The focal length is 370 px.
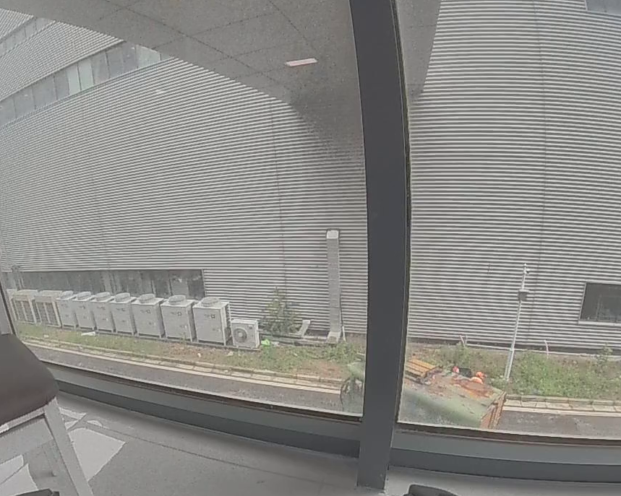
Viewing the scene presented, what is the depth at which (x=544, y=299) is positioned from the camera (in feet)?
2.29

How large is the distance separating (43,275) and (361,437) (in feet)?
3.63

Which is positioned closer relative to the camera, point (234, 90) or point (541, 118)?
point (541, 118)

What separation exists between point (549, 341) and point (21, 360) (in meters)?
0.98

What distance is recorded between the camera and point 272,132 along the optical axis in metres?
0.78

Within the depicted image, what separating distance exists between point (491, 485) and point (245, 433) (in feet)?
1.96

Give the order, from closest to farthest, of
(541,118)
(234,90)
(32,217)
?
(541,118), (234,90), (32,217)

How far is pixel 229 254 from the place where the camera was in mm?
864

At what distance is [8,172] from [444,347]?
1.39m

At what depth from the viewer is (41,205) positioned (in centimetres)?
99.3

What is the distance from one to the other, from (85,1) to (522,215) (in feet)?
3.63

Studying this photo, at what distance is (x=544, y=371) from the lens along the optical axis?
0.72 meters

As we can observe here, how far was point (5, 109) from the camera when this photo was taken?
0.95 metres

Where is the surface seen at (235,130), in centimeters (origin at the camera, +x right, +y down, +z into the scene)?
(-15.4, -25.6, 79.4)

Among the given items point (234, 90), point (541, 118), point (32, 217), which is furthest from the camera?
point (32, 217)

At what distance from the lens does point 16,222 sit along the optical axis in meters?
1.04

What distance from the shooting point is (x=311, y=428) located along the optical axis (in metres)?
0.84

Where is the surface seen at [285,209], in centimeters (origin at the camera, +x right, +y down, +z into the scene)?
(-5.1, -8.1, 80.6)

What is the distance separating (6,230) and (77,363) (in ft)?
1.83

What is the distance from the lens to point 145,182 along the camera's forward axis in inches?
34.55

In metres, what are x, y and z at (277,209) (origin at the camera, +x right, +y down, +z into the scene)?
(-0.068, -0.084, 0.811)

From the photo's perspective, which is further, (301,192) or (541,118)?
(301,192)

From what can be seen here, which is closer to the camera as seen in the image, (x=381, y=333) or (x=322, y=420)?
(x=381, y=333)
